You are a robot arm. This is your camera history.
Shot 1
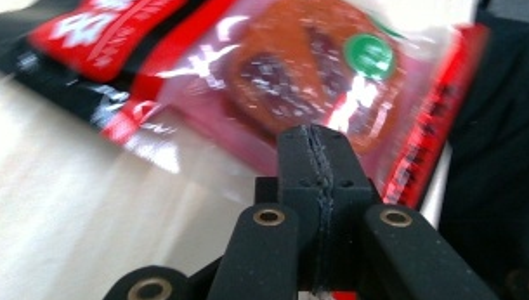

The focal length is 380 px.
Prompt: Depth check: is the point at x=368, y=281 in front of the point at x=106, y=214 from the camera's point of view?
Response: Yes

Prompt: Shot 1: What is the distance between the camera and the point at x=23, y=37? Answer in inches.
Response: 4.8 inches

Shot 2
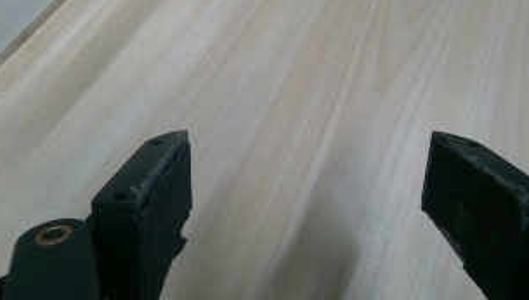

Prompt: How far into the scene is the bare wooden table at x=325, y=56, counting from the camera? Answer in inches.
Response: 6.0 inches

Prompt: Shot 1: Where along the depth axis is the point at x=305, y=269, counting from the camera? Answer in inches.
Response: 3.1 inches

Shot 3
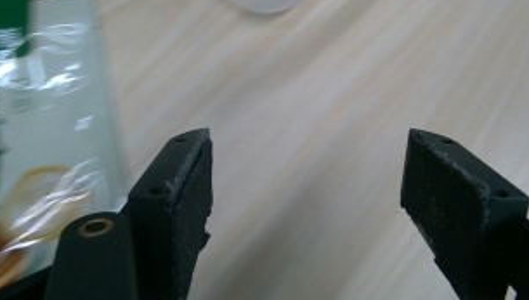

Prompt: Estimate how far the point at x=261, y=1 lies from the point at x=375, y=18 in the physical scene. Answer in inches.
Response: 2.4 inches

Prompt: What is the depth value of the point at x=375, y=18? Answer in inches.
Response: 7.8 inches

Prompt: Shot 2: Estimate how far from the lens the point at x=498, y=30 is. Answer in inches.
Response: 6.8 inches

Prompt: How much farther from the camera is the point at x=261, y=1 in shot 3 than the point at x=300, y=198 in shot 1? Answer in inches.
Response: 4.5 inches

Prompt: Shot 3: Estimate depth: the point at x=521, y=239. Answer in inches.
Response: 2.8 inches

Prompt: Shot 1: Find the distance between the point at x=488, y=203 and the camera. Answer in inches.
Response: 8.3 inches

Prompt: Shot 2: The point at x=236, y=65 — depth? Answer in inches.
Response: 5.7 inches

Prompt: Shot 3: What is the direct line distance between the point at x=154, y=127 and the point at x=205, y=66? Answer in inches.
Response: 1.5 inches

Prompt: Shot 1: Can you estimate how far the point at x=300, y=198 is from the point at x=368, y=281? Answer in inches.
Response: 0.8 inches

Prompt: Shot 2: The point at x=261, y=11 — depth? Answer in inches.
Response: 6.2 inches

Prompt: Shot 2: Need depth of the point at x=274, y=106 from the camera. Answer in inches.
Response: 5.6 inches

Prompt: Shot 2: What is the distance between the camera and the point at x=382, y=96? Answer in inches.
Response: 5.9 inches

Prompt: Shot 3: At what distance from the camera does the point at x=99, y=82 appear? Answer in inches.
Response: 6.7 inches

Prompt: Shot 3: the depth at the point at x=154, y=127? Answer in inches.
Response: 6.5 inches

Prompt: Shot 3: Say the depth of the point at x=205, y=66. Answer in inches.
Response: 7.0 inches

